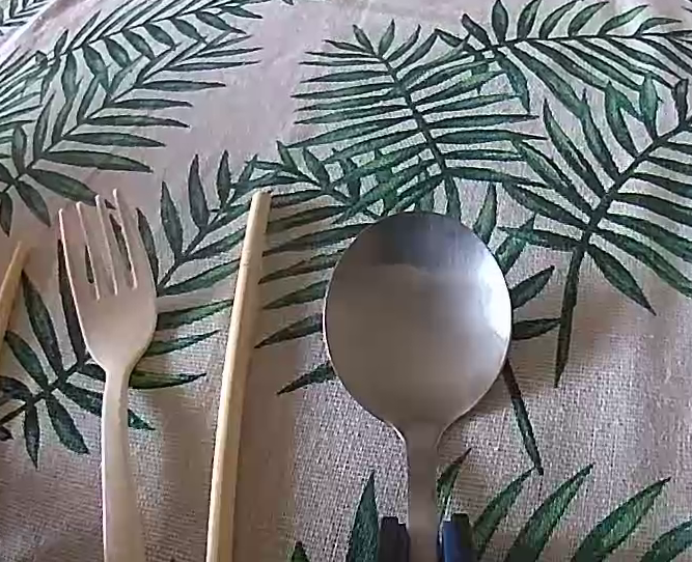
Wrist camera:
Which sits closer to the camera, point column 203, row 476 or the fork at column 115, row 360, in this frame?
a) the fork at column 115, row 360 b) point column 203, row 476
b
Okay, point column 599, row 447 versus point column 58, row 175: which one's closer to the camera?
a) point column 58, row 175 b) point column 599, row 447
b
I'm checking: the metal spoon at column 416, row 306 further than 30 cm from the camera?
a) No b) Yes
a
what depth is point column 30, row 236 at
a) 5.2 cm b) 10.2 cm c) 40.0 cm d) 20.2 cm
d
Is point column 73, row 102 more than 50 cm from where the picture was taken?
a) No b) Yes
a
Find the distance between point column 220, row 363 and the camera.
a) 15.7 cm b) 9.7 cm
a
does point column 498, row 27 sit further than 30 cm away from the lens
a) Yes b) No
b
